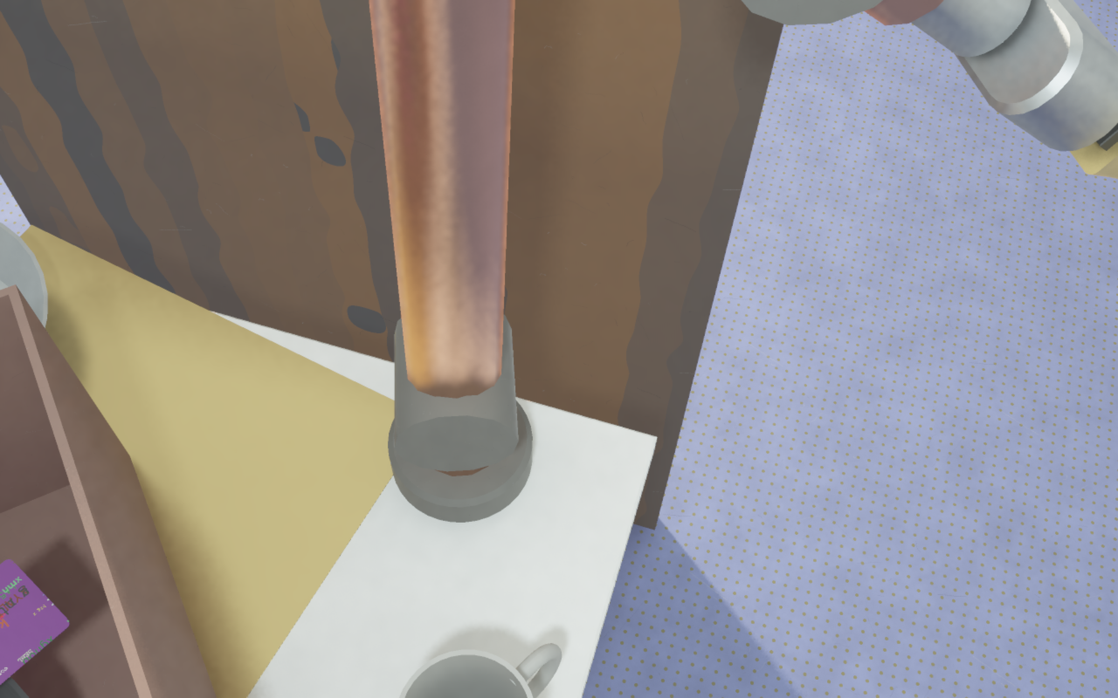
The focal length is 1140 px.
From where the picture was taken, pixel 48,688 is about 29 inches away.
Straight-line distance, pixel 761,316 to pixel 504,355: 42 inches.
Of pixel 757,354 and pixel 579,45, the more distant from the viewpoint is pixel 757,354.
